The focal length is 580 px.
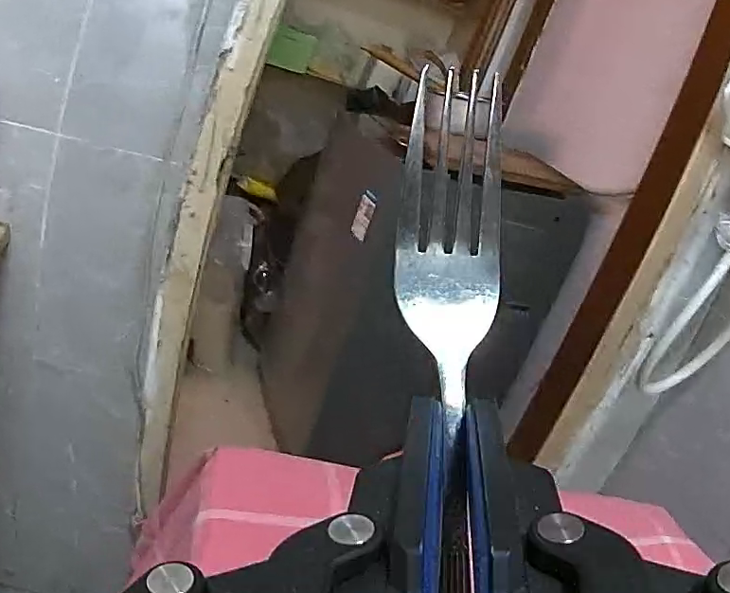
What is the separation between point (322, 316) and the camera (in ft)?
4.42

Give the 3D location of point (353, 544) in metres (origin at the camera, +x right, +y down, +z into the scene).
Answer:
(-0.002, 0.035, 0.079)

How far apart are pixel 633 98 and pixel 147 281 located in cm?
112.5

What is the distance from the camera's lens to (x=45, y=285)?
64.4cm

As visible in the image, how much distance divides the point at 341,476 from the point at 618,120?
115.9cm

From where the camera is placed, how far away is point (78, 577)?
0.89 metres

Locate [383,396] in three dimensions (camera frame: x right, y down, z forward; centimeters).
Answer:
(4.1, 22.8, 132.3)

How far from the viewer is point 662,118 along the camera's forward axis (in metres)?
1.10

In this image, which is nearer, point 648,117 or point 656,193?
point 656,193

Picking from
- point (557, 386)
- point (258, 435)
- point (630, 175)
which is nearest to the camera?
point (557, 386)

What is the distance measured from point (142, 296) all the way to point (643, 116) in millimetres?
1103

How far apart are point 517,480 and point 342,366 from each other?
3.837ft

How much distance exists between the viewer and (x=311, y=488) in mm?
428

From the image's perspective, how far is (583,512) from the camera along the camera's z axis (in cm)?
48.2

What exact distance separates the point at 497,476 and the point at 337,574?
0.04 meters

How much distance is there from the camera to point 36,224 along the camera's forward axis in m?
0.61

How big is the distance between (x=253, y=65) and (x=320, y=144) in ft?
4.33

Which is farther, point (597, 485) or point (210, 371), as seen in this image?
point (210, 371)

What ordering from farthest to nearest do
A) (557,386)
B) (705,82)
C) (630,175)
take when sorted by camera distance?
(630,175), (557,386), (705,82)

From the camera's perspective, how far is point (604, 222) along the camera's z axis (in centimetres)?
123.2

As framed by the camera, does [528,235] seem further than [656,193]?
Yes

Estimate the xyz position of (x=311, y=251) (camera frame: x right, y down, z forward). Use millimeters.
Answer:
(-138, -113, 1480)

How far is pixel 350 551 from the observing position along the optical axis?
77 millimetres
